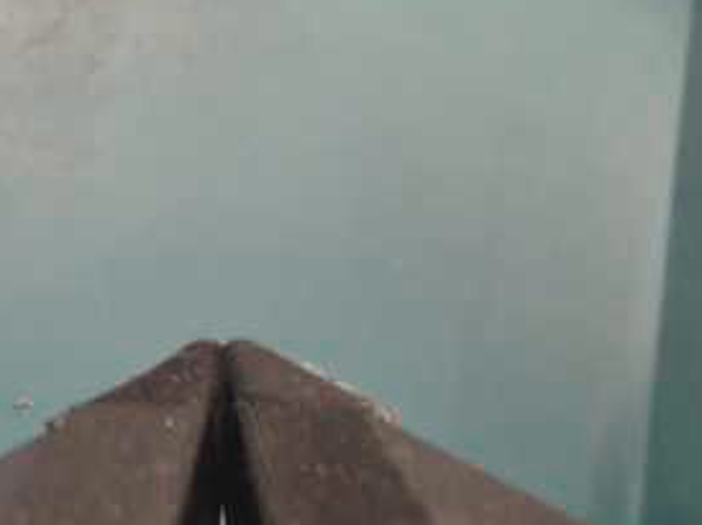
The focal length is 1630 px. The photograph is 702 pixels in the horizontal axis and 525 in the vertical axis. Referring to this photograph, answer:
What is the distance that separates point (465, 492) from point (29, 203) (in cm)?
18.9

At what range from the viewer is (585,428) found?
0.924 feet

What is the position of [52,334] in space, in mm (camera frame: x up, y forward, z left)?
(-12, 266, 49)

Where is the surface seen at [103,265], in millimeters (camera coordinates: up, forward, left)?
(0, 274, 42)

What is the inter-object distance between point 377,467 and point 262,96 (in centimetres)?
19.9

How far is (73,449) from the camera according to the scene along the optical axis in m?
0.107

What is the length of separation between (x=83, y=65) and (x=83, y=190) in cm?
2.7

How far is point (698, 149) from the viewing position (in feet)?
1.040

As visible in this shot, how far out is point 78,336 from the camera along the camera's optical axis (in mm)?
267

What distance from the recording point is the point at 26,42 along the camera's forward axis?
29.2cm

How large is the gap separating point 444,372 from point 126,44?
3.28 inches

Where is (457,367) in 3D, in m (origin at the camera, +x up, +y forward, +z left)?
(-0.018, 0.281, -0.018)

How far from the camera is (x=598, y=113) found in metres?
0.316

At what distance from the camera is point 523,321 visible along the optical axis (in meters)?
0.289

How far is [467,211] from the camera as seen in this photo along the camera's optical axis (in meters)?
0.298

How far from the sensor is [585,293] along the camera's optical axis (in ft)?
0.968

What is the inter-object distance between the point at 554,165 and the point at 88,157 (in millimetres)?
86
